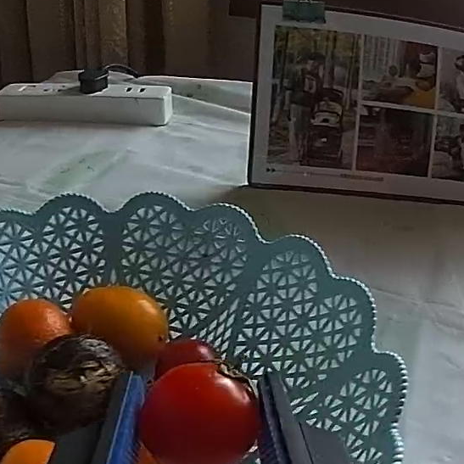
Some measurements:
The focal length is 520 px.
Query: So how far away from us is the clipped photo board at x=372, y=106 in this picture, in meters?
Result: Depth: 0.375 m.
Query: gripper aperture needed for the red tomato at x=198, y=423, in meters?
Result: About 0.027 m.
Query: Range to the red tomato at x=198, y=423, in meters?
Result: Its depth is about 0.108 m.
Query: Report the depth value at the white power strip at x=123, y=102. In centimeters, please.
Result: Roughly 49.4 cm from the viewpoint.
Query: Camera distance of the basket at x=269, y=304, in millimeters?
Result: It's 238 mm away.
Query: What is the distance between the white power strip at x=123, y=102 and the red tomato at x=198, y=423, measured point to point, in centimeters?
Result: That's roughly 43.6 cm.
